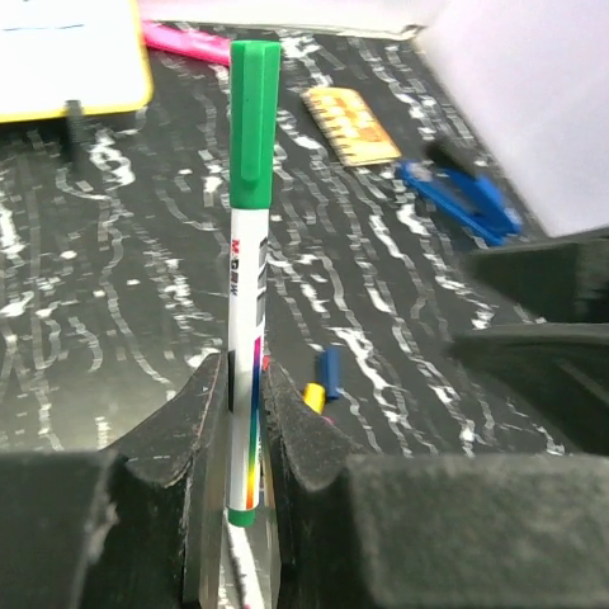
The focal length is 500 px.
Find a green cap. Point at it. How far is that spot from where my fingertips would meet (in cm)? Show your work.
Where the fingertips would meet: pixel (243, 371), depth: about 14.9 cm
Green cap: pixel (254, 57), depth: about 11.4 cm
Ahead = object depth - fingertip depth = 11.4 - 14.9 = -3.5 cm
Right of the fingertips: about 0.3 cm
Down from the fingertips: about -7.7 cm
Straight-line distance = sqrt(ahead^2 + right^2 + down^2) = sqrt((-3.5)^2 + 0.3^2 + (-7.7)^2) = 8.5 cm
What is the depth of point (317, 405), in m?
0.37
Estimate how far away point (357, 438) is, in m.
0.38
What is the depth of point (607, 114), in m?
0.60
